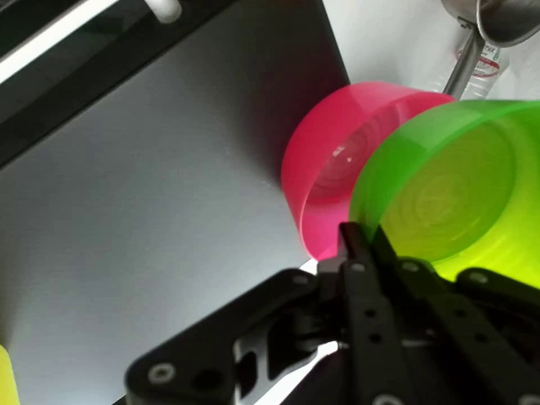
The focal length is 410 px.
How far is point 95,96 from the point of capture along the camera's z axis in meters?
0.187

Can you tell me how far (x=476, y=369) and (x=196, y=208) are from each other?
7.53 inches

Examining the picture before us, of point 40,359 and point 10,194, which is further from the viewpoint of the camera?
point 40,359

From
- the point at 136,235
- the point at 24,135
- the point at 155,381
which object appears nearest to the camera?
the point at 155,381

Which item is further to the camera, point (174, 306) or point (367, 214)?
point (174, 306)

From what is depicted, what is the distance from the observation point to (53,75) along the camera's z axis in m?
0.201

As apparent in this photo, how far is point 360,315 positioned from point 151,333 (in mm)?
237

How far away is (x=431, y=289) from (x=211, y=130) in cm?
14.4

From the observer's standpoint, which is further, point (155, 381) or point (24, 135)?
point (24, 135)

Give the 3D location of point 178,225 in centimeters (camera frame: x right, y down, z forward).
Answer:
(-5.5, 1.4, 24.8)

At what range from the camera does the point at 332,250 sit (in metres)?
0.252

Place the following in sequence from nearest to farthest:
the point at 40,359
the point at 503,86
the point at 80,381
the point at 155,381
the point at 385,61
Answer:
1. the point at 155,381
2. the point at 40,359
3. the point at 80,381
4. the point at 385,61
5. the point at 503,86

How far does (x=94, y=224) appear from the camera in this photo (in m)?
0.224

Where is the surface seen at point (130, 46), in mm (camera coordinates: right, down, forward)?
(-64, -72, 193)

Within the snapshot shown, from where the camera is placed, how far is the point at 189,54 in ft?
0.624

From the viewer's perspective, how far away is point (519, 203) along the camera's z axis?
0.209m

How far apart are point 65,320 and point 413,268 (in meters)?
0.219

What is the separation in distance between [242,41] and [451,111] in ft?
0.333

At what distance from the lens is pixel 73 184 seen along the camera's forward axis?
20.5 centimetres

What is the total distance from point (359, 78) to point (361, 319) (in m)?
0.464

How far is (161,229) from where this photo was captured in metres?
0.245

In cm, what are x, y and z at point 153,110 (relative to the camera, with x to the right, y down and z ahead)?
(-5.5, -4.4, 20.0)

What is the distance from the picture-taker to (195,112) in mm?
209
